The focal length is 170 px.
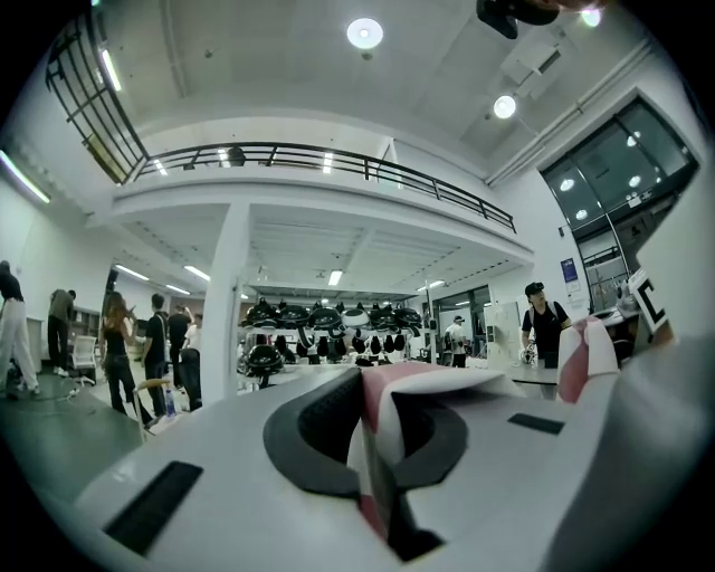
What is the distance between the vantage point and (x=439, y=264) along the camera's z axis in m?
3.764

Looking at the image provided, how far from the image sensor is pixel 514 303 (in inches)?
121.07

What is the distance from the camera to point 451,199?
2.604 meters

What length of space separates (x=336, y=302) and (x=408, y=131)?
371.2cm

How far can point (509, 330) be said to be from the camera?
307.7 cm

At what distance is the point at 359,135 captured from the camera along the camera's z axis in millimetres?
3806

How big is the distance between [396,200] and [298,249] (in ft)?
6.450

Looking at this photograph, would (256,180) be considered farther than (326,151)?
No

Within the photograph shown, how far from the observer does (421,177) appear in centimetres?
255.9

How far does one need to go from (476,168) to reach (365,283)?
445.0cm

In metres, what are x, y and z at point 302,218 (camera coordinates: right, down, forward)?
(-0.642, -0.731, 1.766)

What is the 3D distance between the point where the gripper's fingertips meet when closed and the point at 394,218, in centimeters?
197.7

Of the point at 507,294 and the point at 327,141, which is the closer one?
the point at 507,294

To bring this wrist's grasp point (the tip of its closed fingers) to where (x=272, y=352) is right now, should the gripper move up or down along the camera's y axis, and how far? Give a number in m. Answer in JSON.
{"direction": "down", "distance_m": 0.597}

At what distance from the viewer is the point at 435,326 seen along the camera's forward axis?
5.752 feet

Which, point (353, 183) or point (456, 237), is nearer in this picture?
point (353, 183)

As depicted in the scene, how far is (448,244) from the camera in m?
2.883

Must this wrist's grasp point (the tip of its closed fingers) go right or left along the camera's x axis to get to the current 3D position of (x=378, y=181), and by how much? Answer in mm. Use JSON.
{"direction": "right", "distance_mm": 268}

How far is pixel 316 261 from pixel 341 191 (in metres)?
2.022

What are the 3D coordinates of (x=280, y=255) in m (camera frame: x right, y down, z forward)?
(-1.579, -0.571, 3.187)

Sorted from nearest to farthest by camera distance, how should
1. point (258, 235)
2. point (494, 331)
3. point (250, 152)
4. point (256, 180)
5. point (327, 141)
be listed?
point (256, 180), point (250, 152), point (258, 235), point (494, 331), point (327, 141)

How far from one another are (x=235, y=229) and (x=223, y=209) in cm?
42.5

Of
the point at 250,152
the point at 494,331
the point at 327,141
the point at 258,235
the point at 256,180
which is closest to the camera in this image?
the point at 256,180

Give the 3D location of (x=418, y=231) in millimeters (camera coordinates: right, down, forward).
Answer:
(751, -666, 2054)

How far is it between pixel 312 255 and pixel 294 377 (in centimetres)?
240.2

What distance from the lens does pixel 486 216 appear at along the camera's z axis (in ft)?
9.453

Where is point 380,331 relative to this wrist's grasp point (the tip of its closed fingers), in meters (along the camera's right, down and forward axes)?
(0.190, 0.405, 1.474)
